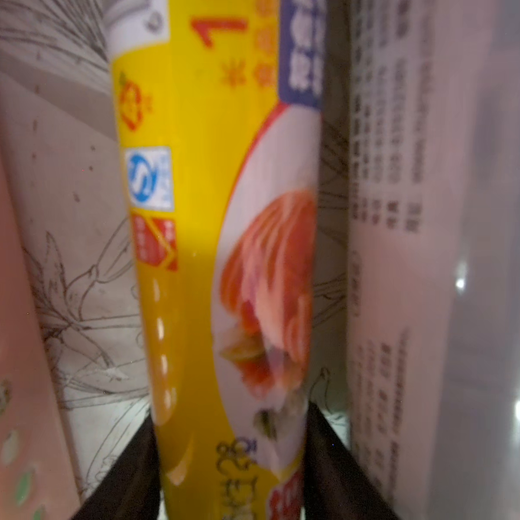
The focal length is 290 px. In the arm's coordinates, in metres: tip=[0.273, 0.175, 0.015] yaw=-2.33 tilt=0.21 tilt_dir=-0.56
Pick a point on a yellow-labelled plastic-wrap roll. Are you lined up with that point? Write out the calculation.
Yellow-labelled plastic-wrap roll: pixel (231, 419)
Going straight down, the gripper lands at: (236, 404)
Offset right in the picture ≈ -0.001 m
Offset up in the picture ≈ 0.028 m (measured in the arm's xy plane; from this camera angle, the point appears below the landing spot)
Picture right, in the arm's axes = (cos(yaw), sin(yaw)) = (cos(-2.33), sin(-2.33)) = (-0.688, -0.725)
Picture up, in the arm's axes = (-sin(yaw), cos(yaw)) = (0.725, -0.688)
Move = offset right × picture right + offset up × picture up = -0.001 × (-0.688, -0.725) + 0.028 × (0.725, -0.688) = (0.021, -0.019) m
Goal = tip + move = (0.273, 0.175) + (0.021, -0.019) = (0.294, 0.156) m
Length of the move = √(0.021² + (-0.019)²) = 0.028 m
Lined up (within 0.02 m)? 0.028 ≥ 0.02, so no
